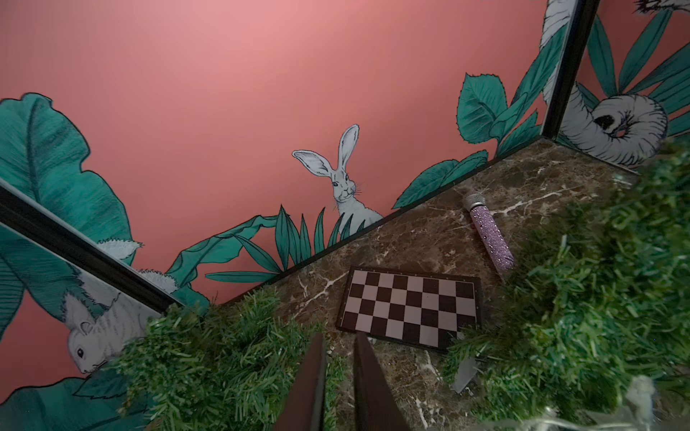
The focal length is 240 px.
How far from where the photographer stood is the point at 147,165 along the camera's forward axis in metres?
0.459

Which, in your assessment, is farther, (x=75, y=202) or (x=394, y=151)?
(x=394, y=151)

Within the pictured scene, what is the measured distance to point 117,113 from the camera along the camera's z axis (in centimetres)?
40.6

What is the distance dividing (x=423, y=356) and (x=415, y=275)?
0.148 metres

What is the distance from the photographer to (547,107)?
732 millimetres

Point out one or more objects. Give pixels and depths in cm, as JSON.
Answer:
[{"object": "checkerboard", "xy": [411, 307], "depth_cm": 49.9}, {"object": "glittery microphone", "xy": [489, 235], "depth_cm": 54.4}]

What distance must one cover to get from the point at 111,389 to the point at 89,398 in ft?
0.122

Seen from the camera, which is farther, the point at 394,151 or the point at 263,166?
the point at 394,151

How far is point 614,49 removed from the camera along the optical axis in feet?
1.836

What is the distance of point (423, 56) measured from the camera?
533mm

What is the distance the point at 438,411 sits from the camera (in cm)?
40.3

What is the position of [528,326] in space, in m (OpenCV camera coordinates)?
(0.148, 0.086, 0.188)

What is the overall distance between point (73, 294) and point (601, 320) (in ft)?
2.404

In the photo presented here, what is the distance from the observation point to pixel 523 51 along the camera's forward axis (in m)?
0.605

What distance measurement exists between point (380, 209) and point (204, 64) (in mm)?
526

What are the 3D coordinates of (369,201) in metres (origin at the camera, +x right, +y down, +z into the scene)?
(0.088, -0.021, 0.696)

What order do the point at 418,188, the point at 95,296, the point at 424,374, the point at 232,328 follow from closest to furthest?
the point at 232,328, the point at 424,374, the point at 95,296, the point at 418,188

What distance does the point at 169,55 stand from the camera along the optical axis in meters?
0.390
